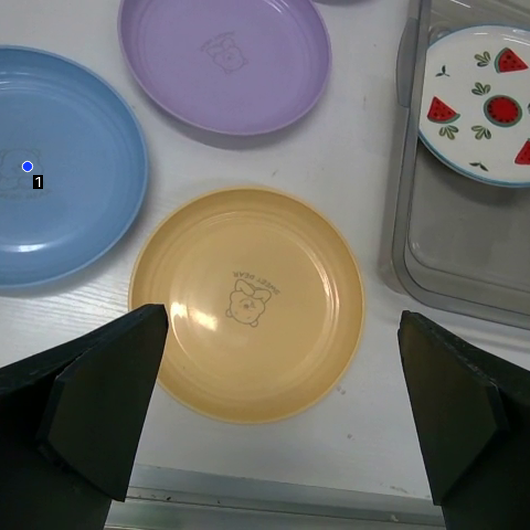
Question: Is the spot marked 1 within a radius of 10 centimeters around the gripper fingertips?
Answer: Nope

